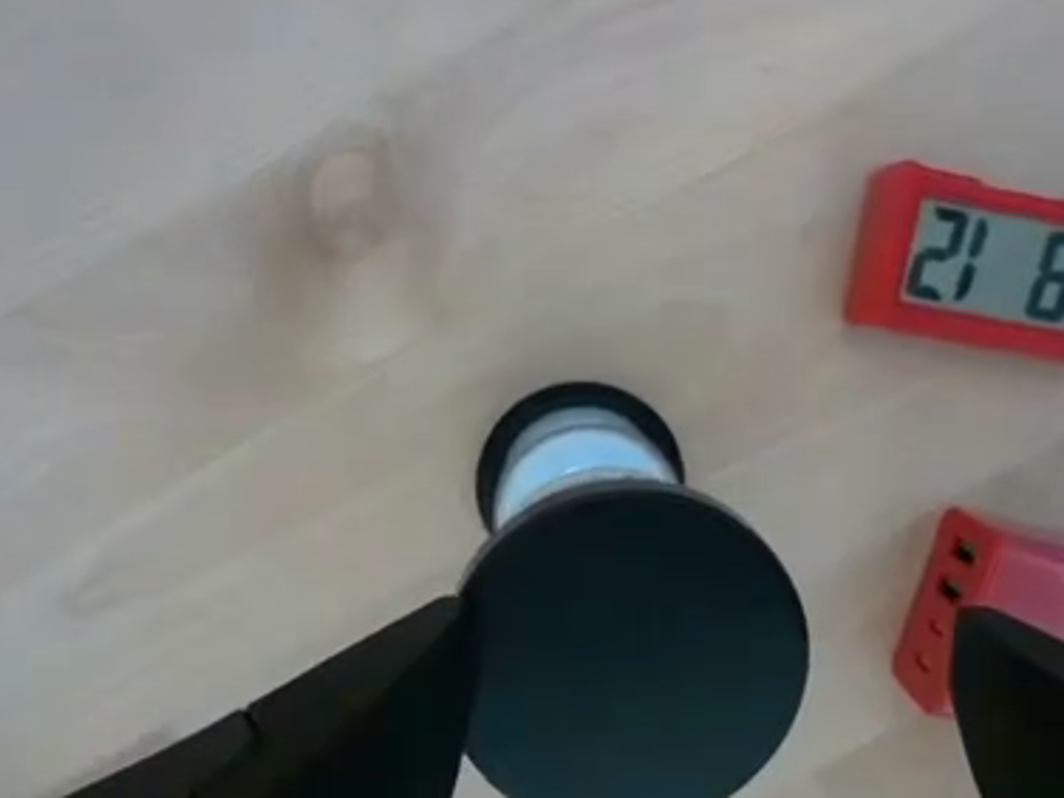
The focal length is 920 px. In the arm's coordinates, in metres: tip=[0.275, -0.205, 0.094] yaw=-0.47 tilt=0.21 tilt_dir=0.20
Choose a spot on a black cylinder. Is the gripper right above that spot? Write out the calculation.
Black cylinder: at (638, 657)
Where the gripper would land: (705, 638)
Gap right in the picture ≈ -0.009 m
Gap up in the picture ≈ -0.002 m
Picture right, in the arm's axes = (cos(yaw), sin(yaw)) = (cos(-0.47), sin(-0.47)) = (0.892, -0.453)
Picture up, in the arm's axes = (-sin(yaw), cos(yaw)) = (0.453, 0.892)
Move = gap right * picture right + gap up * picture up = -0.009 * (0.892, -0.453) + (-0.002) * (0.453, 0.892) = (-0.009, 0.002) m
Target = tip + move = (0.275, -0.205) + (-0.009, 0.002) = (0.266, -0.203) m
Length of the move = sqrt((-0.009)^2 + 0.002^2) = 0.009 m
Lined up (within 0.02 m)? 0.009 < 0.02, so yes
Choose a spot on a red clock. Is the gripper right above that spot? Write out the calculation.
Red clock: at (1008, 264)
Where the gripper would land: (705, 638)
Gap right in the picture ≈ 0.087 m
Gap up in the picture ≈ 0.045 m
Picture right, in the arm's axes = (cos(yaw), sin(yaw)) = (cos(-0.47), sin(-0.47)) = (0.892, -0.453)
Picture up, in the arm's axes = (-sin(yaw), cos(yaw)) = (0.453, 0.892)
Move = gap right * picture right + gap up * picture up = 0.087 * (0.892, -0.453) + 0.045 * (0.453, 0.892) = (0.098, 0.001) m
Target = tip + move = (0.275, -0.205) + (0.098, 0.001) = (0.373, -0.204) m
Length of the move = sqrt(0.098^2 + 0.001^2) = 0.098 m
Lined up (within 0.02 m)? 0.098 >= 0.02, so no
